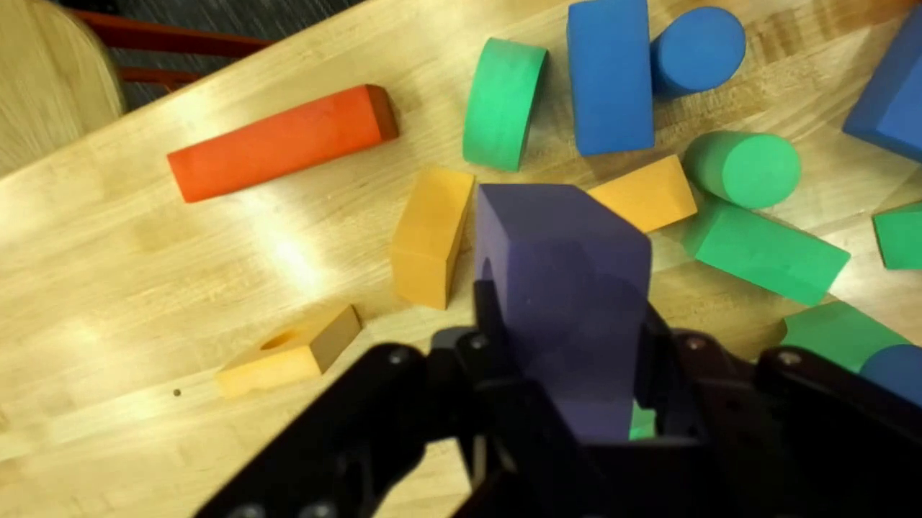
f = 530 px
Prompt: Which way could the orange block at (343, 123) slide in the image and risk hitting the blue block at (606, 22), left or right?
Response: right

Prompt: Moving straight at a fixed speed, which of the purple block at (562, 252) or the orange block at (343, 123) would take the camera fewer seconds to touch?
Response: the purple block

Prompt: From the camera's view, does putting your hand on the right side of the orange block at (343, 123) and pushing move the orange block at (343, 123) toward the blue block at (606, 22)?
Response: no

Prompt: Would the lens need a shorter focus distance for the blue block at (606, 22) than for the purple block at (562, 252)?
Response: no

